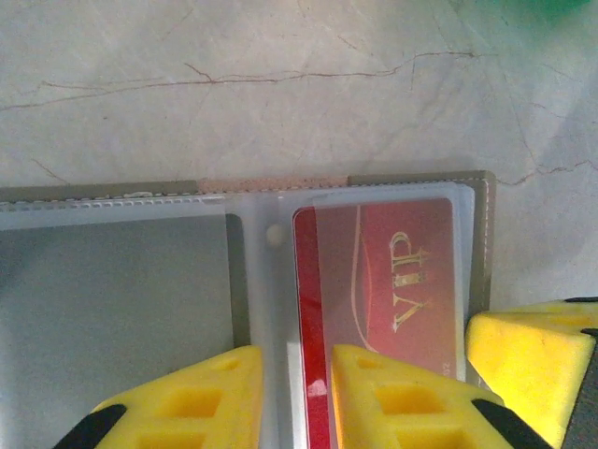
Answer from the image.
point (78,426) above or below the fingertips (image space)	below
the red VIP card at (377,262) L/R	right
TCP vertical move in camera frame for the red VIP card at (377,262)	up
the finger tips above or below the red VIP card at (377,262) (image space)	below
